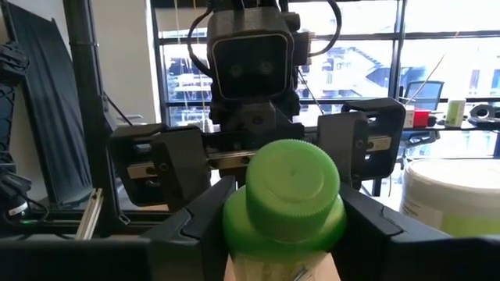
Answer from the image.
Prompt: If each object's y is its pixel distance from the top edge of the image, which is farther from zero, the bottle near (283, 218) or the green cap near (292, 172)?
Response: the bottle

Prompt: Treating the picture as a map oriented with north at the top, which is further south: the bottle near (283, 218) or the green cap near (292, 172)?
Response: the bottle

